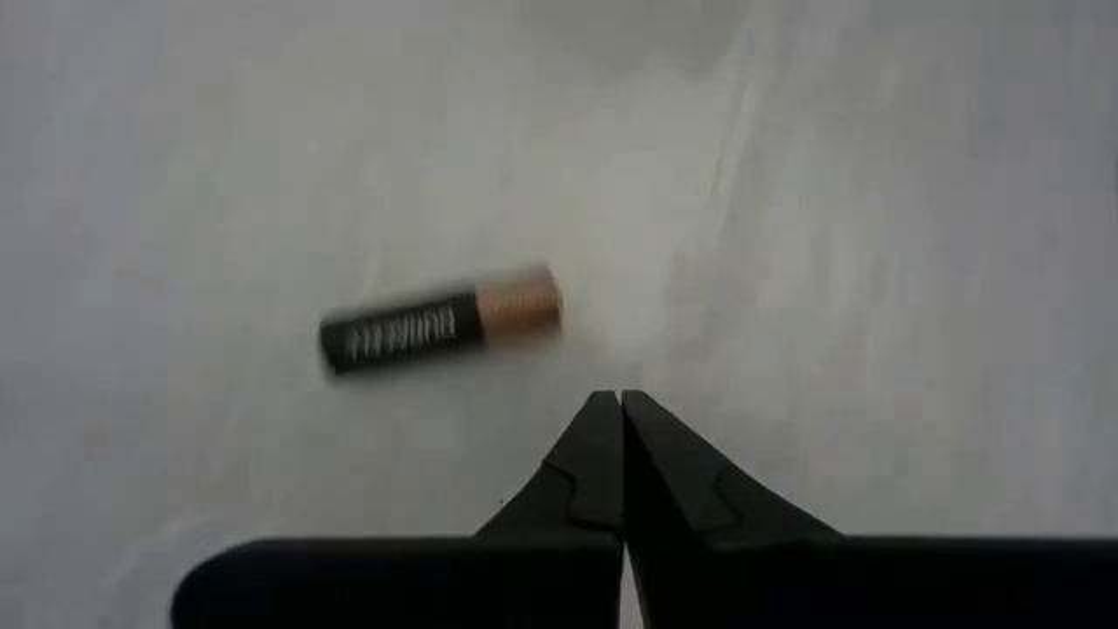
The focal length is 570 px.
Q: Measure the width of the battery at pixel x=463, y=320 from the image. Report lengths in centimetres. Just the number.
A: 1.2
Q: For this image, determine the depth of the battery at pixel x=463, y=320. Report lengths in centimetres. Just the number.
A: 11.9
